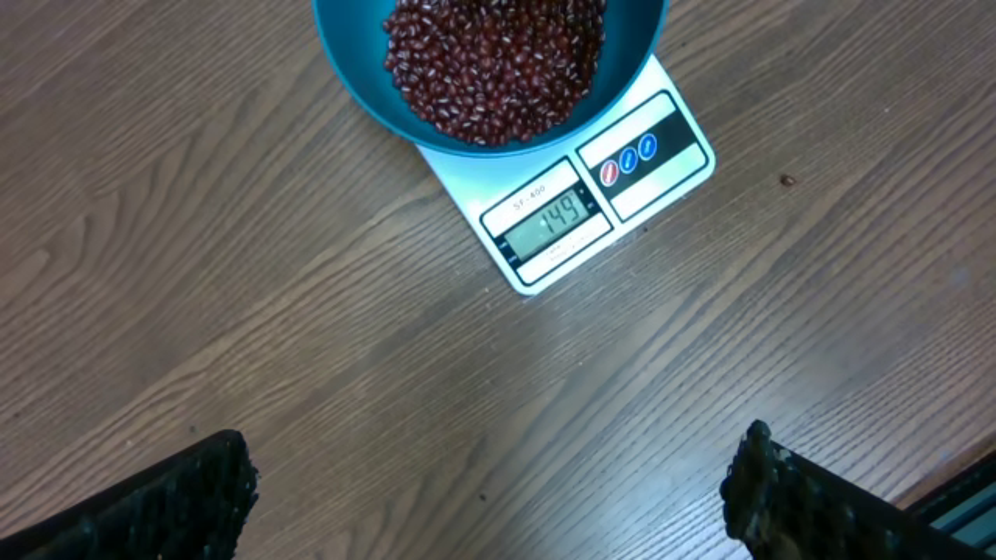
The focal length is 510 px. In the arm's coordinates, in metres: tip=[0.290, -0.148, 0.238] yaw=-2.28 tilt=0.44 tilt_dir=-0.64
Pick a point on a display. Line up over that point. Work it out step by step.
Display: pixel (548, 220)
Spot straight below the gripper: (508, 326)
Gap right in the image ≈ 0.024 m
Gap up in the image ≈ 0.071 m
Image right, in the arm's axes = (cos(yaw), sin(yaw)) = (cos(-2.28), sin(-2.28)) = (-0.651, -0.759)
Image up, in the arm's axes = (-sin(yaw), cos(yaw)) = (0.759, -0.651)
Move = gap right × image right + gap up × image up = 0.024 × (-0.651, -0.759) + 0.071 × (0.759, -0.651) = (0.038, -0.064) m
Target = tip + move = (0.290, -0.148) + (0.038, -0.064) = (0.328, -0.212) m
Length of the move = √(0.038² + (-0.064)²) = 0.074 m
Lined up already (within 0.02 m)? 0.074 ≥ 0.02, so no
